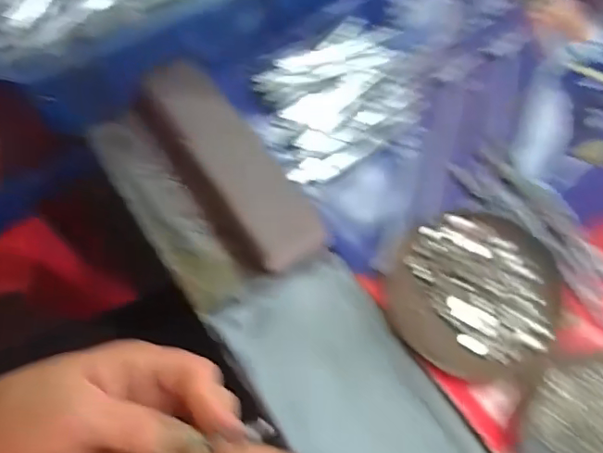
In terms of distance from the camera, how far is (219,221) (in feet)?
1.304

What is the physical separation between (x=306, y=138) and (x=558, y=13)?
268mm

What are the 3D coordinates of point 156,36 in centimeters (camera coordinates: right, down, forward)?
(-11.5, -15.1, 43.7)

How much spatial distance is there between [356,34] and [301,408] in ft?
1.010

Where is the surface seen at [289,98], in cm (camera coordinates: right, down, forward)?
(-1.0, -10.4, 44.7)

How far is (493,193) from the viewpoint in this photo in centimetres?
41.6

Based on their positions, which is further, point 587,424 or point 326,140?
point 326,140

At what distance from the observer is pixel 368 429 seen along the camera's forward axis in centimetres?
32.7

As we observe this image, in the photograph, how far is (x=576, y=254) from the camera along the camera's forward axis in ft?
1.269

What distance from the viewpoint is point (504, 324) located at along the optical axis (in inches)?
13.94

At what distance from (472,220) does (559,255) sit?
0.065 metres

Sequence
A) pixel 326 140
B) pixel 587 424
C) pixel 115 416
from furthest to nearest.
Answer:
pixel 326 140
pixel 587 424
pixel 115 416

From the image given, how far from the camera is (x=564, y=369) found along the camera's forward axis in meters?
0.342

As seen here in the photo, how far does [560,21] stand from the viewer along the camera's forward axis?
496 mm

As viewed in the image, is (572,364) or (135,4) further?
(135,4)

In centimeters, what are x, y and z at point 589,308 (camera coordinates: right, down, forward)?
(19.4, 5.5, 37.1)

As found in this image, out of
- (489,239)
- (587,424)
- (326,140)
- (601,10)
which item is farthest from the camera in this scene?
(601,10)

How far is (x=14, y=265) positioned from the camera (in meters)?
0.666

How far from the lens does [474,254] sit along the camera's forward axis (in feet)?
1.219

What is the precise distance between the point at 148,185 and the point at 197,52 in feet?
0.388

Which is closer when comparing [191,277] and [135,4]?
[191,277]

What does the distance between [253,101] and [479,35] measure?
0.698 feet

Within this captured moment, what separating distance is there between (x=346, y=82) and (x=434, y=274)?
0.176 m
